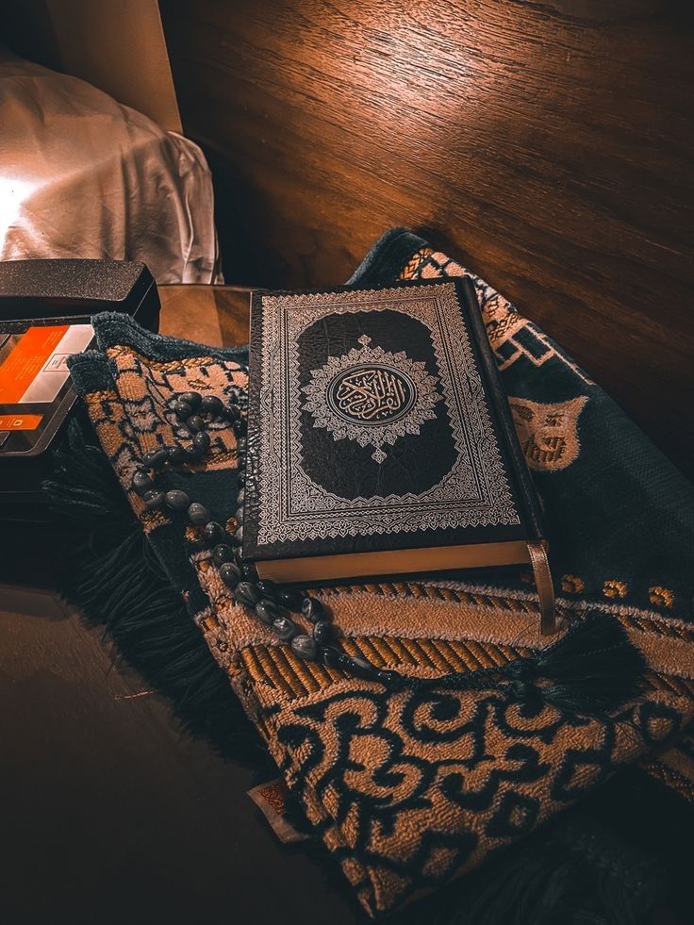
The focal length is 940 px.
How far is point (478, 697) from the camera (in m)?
0.465
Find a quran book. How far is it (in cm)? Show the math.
Pixel: (381, 437)
Edges: (307, 293), (446, 568)
Size in the image = √((446 − 307)² + (568 − 293)²) = 308 px
True size ≈ 17.2 cm
Distance = focal length × true size / size in the image = 940 × 17.2 / 308 = 52.5 cm
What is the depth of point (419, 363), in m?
0.570
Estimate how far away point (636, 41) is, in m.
0.501
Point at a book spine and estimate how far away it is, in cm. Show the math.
Pixel: (503, 411)
Edges: (463, 279), (540, 537)
Size in the image = √((540 − 463)² + (537 − 279)²) = 269 px
True size ≈ 15.3 cm
Distance = focal length × true size / size in the image = 940 × 15.3 / 269 = 53.5 cm
